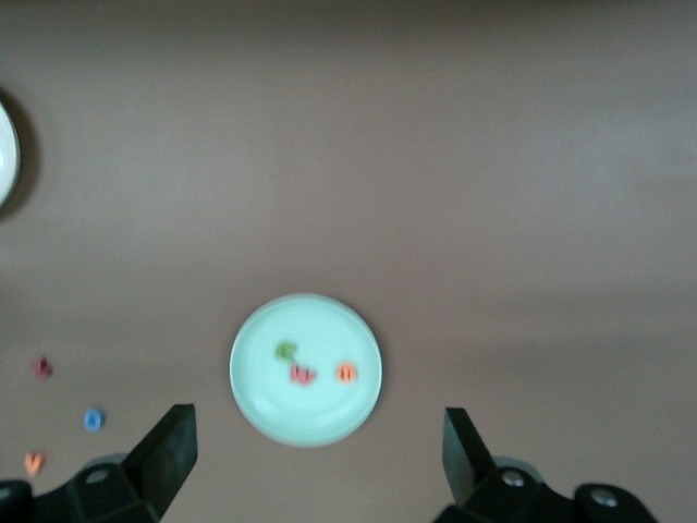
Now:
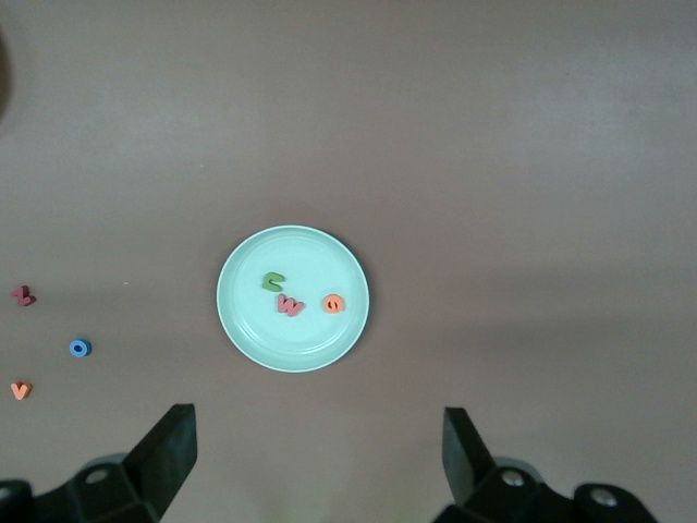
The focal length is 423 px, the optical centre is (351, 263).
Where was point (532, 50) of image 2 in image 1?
[533, 121]
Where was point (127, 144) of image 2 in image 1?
[145, 220]
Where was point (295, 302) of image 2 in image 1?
[308, 372]
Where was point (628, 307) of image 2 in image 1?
[652, 371]
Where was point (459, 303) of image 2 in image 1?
[474, 370]
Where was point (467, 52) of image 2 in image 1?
[470, 125]
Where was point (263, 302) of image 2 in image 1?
[276, 373]
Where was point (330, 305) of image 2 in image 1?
[343, 374]
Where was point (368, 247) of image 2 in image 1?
[380, 315]
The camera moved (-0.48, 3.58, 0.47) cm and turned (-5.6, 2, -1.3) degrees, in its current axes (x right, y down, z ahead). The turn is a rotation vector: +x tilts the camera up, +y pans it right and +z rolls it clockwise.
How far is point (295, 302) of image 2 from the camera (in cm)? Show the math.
In image 1: (308, 372)
Lens distortion: small
Without the rotation = (308, 372) rotated by (5.6, -2, 1.3) degrees = (292, 328)
Disparity in y = 328 - 302 = 26 px
Pixels from centre = 328 - 263 = 65 px
Depth = (focal length × move down - pixels from centre × move ahead) / disparity = (423 × 3.58 - 65 × 0.47) / 26 = (1514.34 - 30.55) / 26 = 1483.79 / 26 = 57.1 cm
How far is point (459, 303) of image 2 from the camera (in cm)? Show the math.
In image 1: (474, 370)
Lens distortion: small
Without the rotation = (474, 370) rotated by (5.6, -2, 1.3) degrees = (454, 329)
Disparity in y = 329 - 303 = 26 px
Pixels from centre = 329 - 263 = 66 px
Depth = (focal length × move down - pixels from centre × move ahead) / disparity = (423 × 3.58 - 66 × 0.47) / 26 = (1514.34 - 31.02) / 26 = 1483.32 / 26 = 57.1 cm
